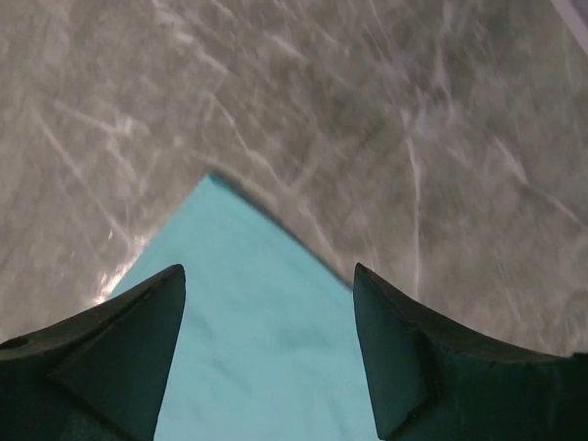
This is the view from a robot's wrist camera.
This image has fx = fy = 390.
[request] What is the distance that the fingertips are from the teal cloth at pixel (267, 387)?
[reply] 14.1 centimeters.
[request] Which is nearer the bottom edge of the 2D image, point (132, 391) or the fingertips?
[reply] Point (132, 391).
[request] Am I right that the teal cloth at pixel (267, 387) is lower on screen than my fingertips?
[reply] Yes.
